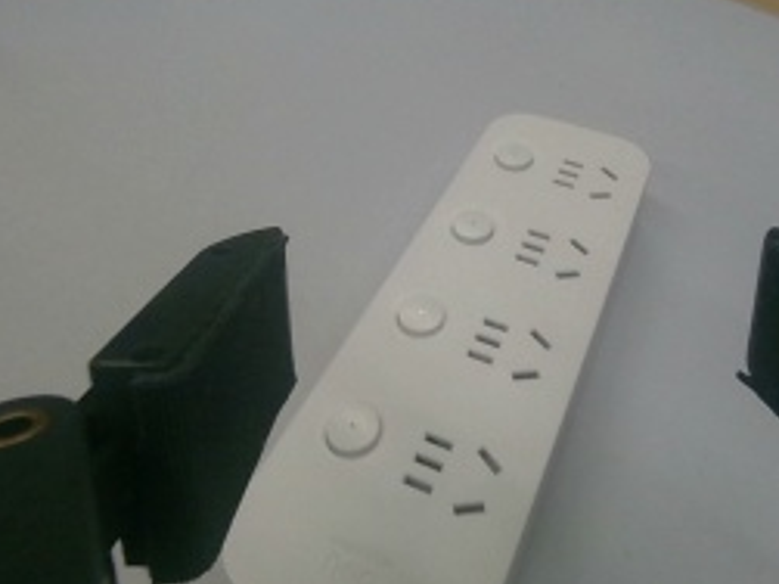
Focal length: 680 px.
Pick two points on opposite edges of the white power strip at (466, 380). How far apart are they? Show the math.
Physical size ≈ 6.5 cm
Edge pixels: (349, 340), (563, 414)
Size in the image = sqrt((563 - 349)^2 + (414 - 340)^2) = 226 px
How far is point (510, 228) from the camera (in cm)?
23.9
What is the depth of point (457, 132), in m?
0.328
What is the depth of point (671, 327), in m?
0.248
